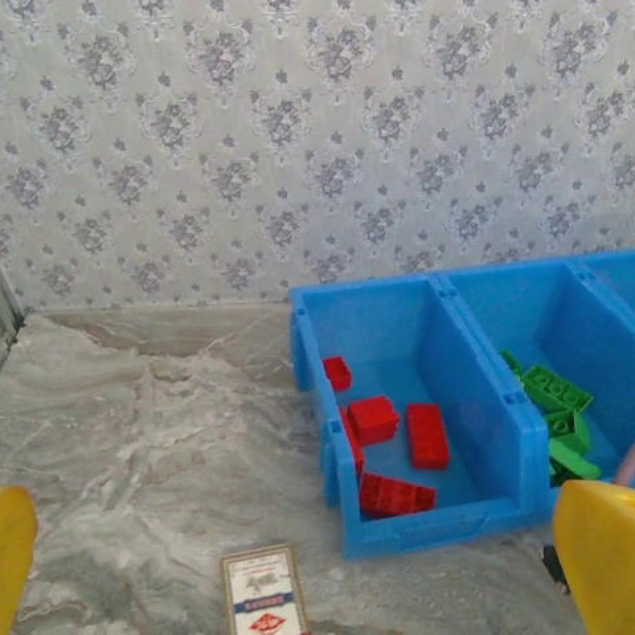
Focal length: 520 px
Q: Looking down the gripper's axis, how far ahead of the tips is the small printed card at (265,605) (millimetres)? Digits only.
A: 188
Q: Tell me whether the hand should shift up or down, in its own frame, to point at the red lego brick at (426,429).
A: down
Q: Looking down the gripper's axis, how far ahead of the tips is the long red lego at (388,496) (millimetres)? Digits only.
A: 269
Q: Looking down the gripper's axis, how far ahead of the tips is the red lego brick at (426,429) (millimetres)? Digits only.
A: 340
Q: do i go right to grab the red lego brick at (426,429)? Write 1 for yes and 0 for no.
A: 1
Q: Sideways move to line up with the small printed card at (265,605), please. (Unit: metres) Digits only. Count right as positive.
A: -0.018
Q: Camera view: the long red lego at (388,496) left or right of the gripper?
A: right
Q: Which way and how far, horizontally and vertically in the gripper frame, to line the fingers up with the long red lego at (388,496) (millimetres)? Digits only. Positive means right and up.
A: [85, -259]
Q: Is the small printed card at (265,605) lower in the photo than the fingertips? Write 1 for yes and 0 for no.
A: 1
